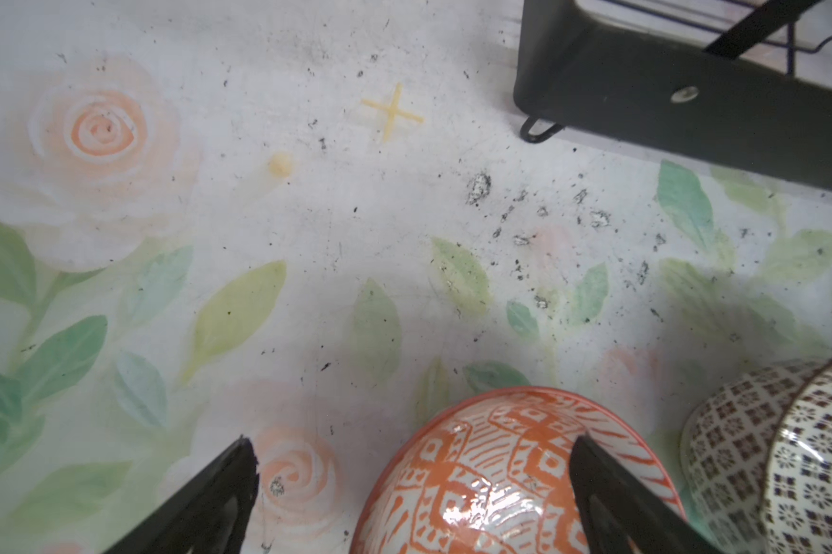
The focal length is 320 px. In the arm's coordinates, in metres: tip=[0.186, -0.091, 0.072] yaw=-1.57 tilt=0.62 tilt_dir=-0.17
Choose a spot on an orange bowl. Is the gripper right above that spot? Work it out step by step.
Orange bowl: pixel (472, 501)
Spot straight below the gripper: (396, 406)
Offset right in the picture ≈ 0.034 m
Offset up in the picture ≈ -0.038 m
Picture right, in the arm's axes = (cos(yaw), sin(yaw)) = (cos(-1.57), sin(-1.57)) = (0.001, -1.000)
Picture up, in the arm's axes = (-sin(yaw), cos(yaw)) = (1.000, 0.001)
Move = offset right · picture right + offset up · picture up = 0.034 · (0.001, -1.000) + (-0.038) · (1.000, 0.001) = (-0.038, -0.034) m
New position = tip + move = (0.186, -0.091) + (-0.038, -0.034) = (0.148, -0.125) m
Distance to move = √((-0.038)² + (-0.034)²) = 0.051 m
Lined up (within 0.02 m)? 0.051 ≥ 0.02, so no
